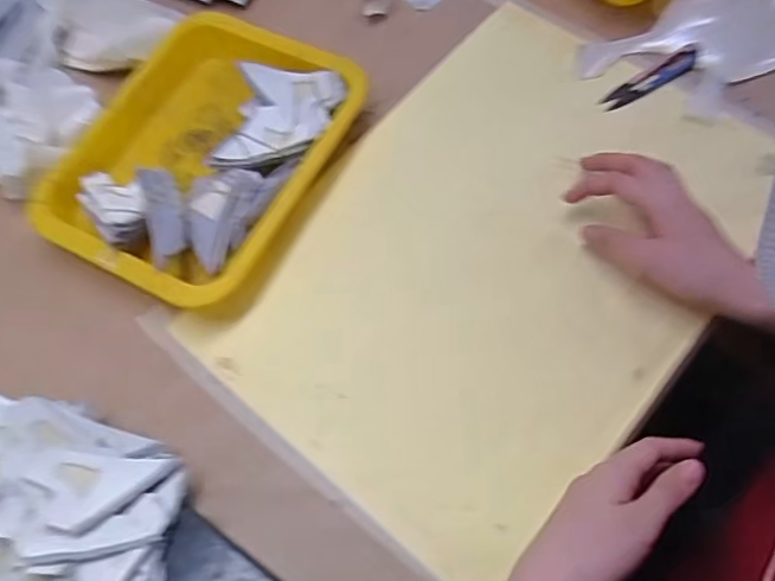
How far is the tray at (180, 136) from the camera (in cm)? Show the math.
Edge pixels: (276, 33), (111, 274)
Actual size ≈ 24.6 cm
Apparent size = √((276 − 111)² + (274 − 33)²) = 292 px
Focal length ≈ 680 px
Distance from the camera = focal length × actual size / apparent size = 680 × 24.6 / 292 = 57.3 cm
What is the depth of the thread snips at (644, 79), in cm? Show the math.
Edge pixels: (600, 103), (695, 48)
Actual size ≈ 9.6 cm
Apparent size = √((695 − 600)² + (103 − 48)²) = 110 px
Distance from the camera = focal length × actual size / apparent size = 680 × 9.6 / 110 = 59.3 cm
